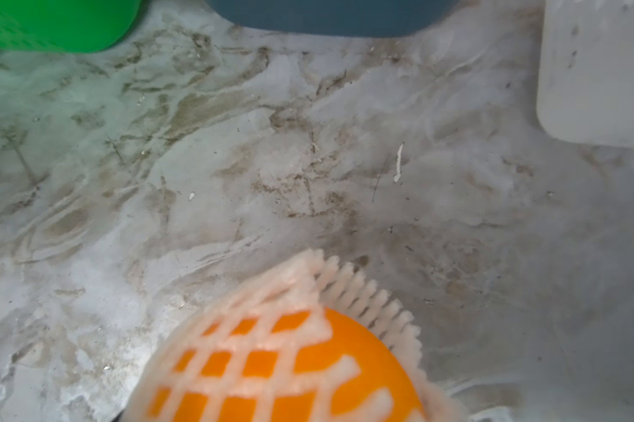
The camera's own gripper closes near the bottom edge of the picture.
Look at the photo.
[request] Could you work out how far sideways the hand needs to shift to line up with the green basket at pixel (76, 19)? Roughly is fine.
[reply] Left 10 cm.
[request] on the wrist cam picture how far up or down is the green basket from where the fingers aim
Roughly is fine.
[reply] Up 11 cm.
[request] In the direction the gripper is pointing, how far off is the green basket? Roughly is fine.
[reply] ~10 cm.
